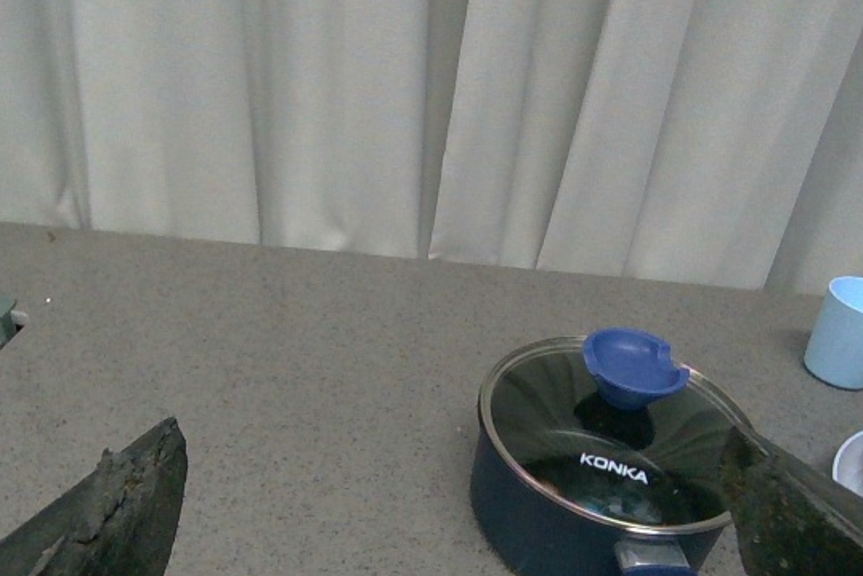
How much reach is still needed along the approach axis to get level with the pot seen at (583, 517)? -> approx. 6.3 inches
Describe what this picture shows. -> A dark blue pot with a glass lid and a blue knob sits on a speckled grey-brown surface in front of a pale curtain, with a light blue cup and part of a white item at the right edge and dark gripper fingers in the lower corners.
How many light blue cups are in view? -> There is one light blue cup, partly cut off at the right edge.
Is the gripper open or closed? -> It is open.
